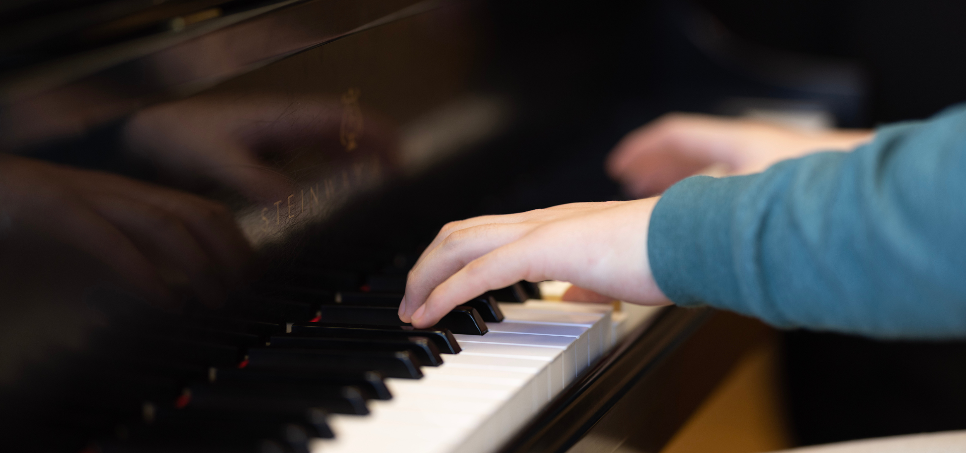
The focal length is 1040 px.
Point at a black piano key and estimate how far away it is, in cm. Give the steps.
Pixel: (274, 397)
Edges: (180, 397), (363, 399)
Size in the image = √((363 − 180)² + (399 − 397)²) = 183 px
True size ≈ 6.9 cm
Distance = focal length × true size / size in the image = 1040 × 6.9 / 183 = 39.2 cm
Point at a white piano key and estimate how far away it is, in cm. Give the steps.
Pixel: (537, 341)
Edges: (454, 335), (586, 359)
Size in the image = √((586 − 454)² + (359 − 335)²) = 134 px
True size ≈ 5.8 cm
Distance = focal length × true size / size in the image = 1040 × 5.8 / 134 = 45.0 cm
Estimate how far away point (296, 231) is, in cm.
46.2
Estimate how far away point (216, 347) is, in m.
0.424
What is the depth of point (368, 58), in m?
0.510
